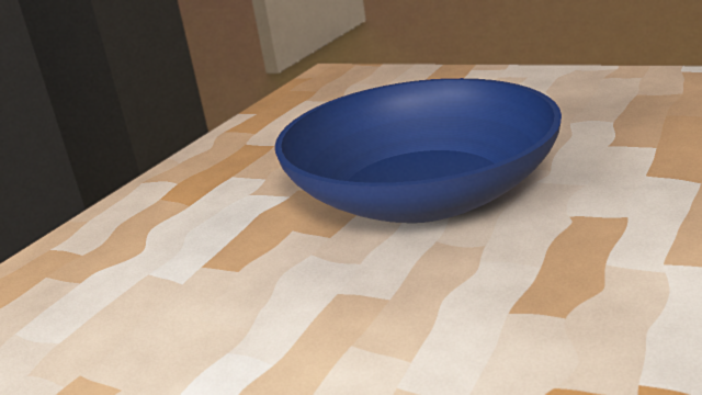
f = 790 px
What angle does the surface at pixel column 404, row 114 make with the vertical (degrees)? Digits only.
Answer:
41
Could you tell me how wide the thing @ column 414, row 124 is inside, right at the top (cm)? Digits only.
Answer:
12.5
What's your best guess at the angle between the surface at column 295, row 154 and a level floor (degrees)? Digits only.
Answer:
58
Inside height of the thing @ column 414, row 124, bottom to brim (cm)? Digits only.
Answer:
2.9
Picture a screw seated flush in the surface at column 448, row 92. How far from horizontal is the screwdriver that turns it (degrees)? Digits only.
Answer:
22
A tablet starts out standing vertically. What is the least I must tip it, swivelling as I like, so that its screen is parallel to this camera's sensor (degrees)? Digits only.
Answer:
25
